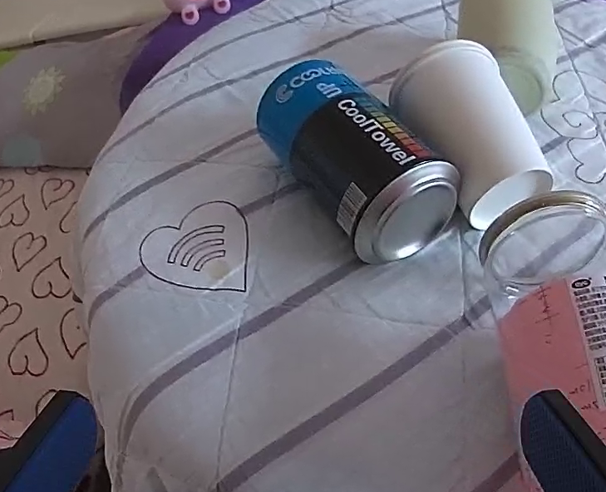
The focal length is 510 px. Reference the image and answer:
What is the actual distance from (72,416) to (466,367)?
0.572 ft

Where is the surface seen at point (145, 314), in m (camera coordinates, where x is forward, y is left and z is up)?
(0.257, 0.082, -0.036)

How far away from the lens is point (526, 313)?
0.594 feet

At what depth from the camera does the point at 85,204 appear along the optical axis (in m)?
0.326

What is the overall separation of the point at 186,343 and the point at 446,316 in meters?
0.126

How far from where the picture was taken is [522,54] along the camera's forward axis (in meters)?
0.281

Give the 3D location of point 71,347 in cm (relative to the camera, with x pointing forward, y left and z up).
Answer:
(73.5, 36.3, -15.9)

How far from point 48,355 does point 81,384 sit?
0.284 feet

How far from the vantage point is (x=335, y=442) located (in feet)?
0.674

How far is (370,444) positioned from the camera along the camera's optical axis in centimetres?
20.3

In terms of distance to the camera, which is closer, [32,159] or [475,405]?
[475,405]

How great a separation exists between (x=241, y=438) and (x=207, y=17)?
27.94 inches

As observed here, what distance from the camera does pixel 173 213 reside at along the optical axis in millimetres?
296

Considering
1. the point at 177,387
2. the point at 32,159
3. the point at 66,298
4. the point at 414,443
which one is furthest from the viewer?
the point at 32,159

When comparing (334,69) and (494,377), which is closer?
(494,377)

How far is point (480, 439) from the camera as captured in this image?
7.76 inches

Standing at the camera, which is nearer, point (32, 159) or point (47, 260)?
point (47, 260)

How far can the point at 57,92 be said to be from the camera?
95.7 cm

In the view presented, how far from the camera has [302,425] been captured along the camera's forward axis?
0.693 ft

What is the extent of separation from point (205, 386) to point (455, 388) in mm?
113

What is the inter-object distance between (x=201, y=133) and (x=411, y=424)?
23.4 centimetres

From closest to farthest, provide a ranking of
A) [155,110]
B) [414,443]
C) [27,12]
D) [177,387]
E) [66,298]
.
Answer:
[414,443], [177,387], [155,110], [66,298], [27,12]

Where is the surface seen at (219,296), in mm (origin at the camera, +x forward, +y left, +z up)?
(257, 42, -25)
